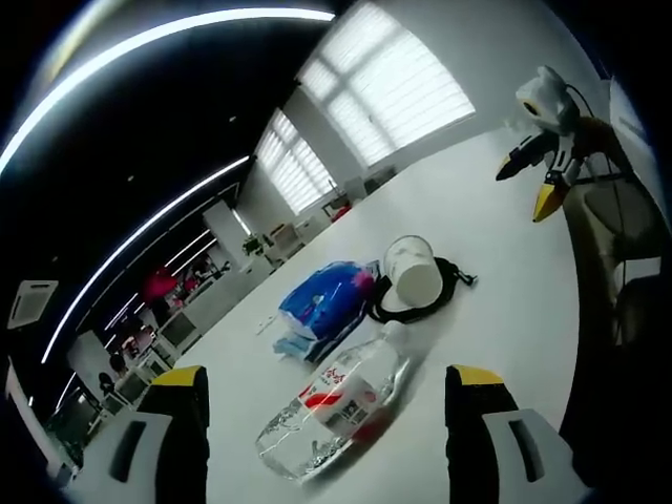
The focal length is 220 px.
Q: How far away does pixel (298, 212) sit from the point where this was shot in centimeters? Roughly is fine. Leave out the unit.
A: 444
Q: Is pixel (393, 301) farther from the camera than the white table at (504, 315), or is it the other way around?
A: pixel (393, 301)
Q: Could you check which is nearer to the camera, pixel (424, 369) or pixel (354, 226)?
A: pixel (424, 369)
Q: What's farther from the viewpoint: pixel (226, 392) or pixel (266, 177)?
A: pixel (266, 177)
